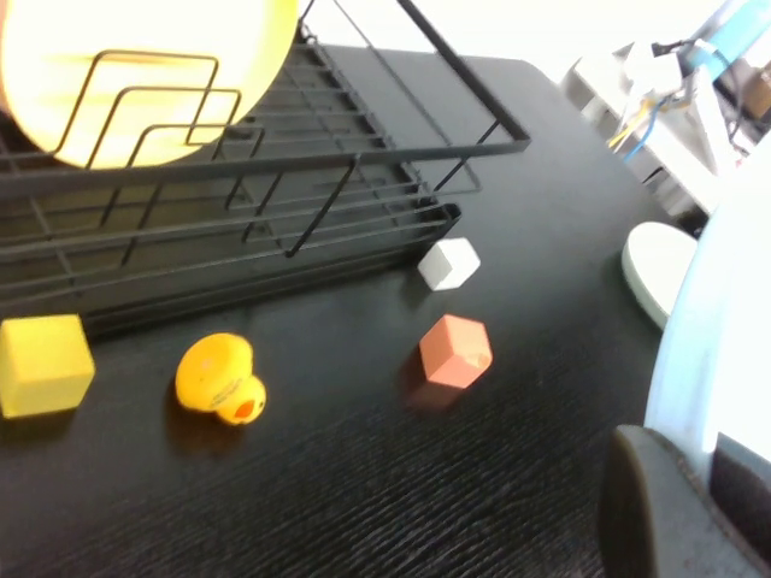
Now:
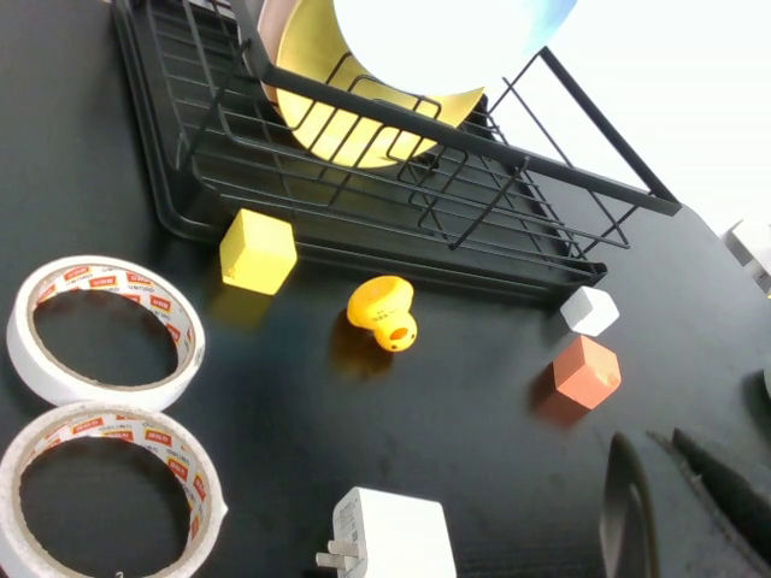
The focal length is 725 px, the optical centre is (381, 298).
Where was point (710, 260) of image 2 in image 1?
[556, 129]
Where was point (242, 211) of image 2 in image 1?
[8, 324]
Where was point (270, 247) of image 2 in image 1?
[54, 371]
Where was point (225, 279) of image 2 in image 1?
[8, 413]
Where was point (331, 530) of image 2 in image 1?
out of view
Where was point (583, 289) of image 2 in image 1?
[440, 246]
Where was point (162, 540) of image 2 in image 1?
out of view
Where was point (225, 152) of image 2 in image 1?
out of view
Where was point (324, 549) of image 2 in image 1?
out of view
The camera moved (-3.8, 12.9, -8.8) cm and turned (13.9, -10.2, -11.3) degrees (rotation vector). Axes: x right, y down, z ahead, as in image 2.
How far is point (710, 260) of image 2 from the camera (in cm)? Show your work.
In image 1: (556, 129)
Lens distortion: small
Without the rotation = (556, 129) rotated by (-13.9, 10.2, 11.3) degrees = (709, 354)
Parallax in y = 354 − 260 = 94 px
Pixels from centre = 354 − 298 = 56 px
Depth = (focal length × move down − pixels from centre × move ahead) / parallax = (725 × 12.9 − 56 × (-8.8)) / 94 = (9352.5 − (-492.8)) / 94 = 9845.3 / 94 = 104.7 cm
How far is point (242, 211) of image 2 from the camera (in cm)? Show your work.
In image 1: (8, 324)
Lens distortion: small
Without the rotation = (8, 324) rotated by (-13.9, 10.2, 11.3) degrees = (137, 437)
Parallax in y = 437 − 211 = 226 px
Pixels from centre = 437 − 298 = 139 px
Depth = (focal length × move down − pixels from centre × move ahead) / parallax = (725 × 12.9 − 139 × (-8.8)) / 226 = (9352.5 − (-1223.2)) / 226 = 10575.7 / 226 = 46.8 cm
